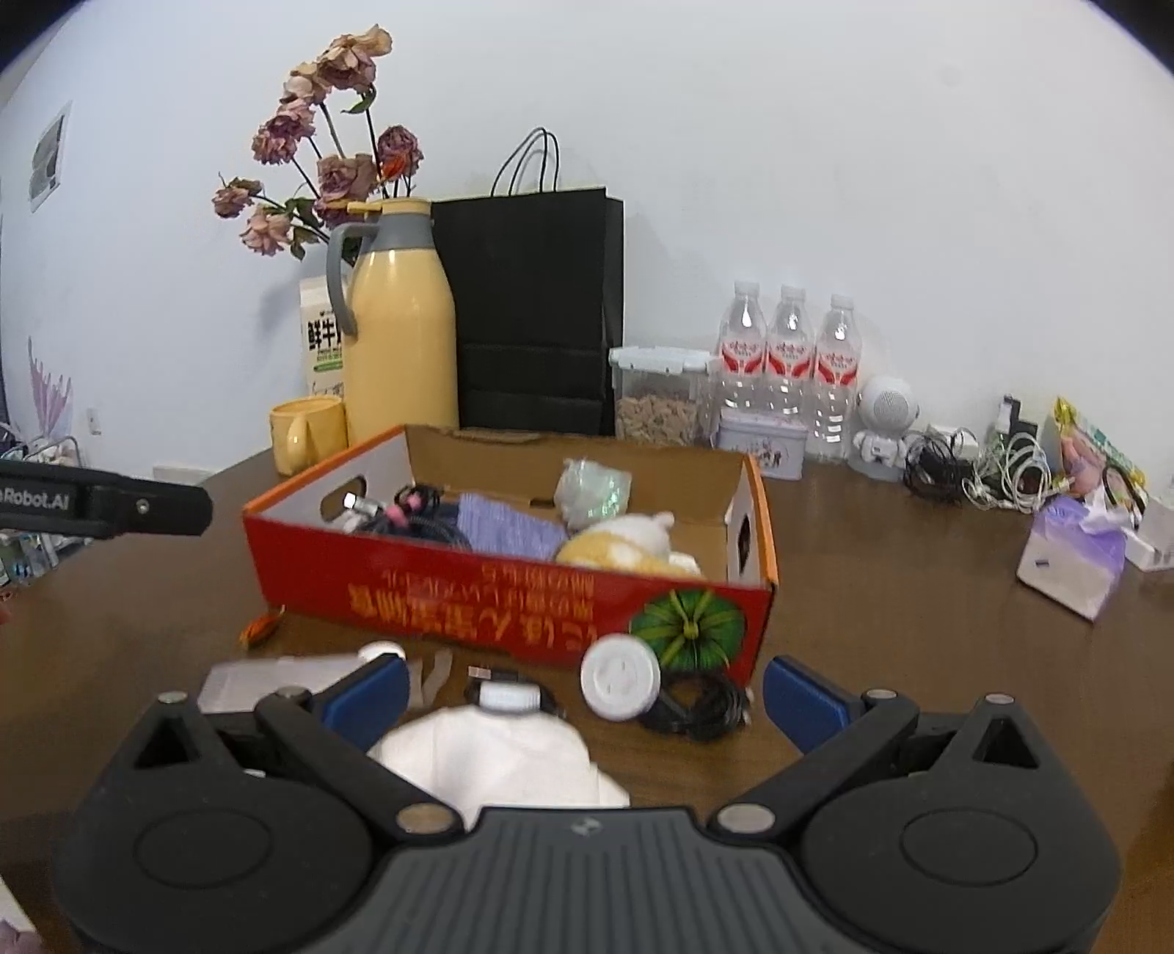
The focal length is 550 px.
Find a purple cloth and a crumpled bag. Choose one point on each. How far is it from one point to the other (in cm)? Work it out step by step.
Purple cloth: pixel (507, 530), depth ≈ 39.9 cm
Crumpled bag: pixel (593, 489), depth ≈ 41.6 cm
Difference in the image plane ≈ 7.1 cm
Depth difference = 41.6 - 39.9 = 1.7 cm
Straight-line distance = √(difference in the image plane² + depth difference²) = √(7.1² + 1.7²) = 7.3 cm
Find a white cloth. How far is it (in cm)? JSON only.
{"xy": [500, 764], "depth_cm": 21.7}
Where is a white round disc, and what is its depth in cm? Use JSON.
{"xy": [621, 677], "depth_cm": 25.7}
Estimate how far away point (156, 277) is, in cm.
86.9
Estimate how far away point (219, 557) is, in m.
0.392
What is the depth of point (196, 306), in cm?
87.2
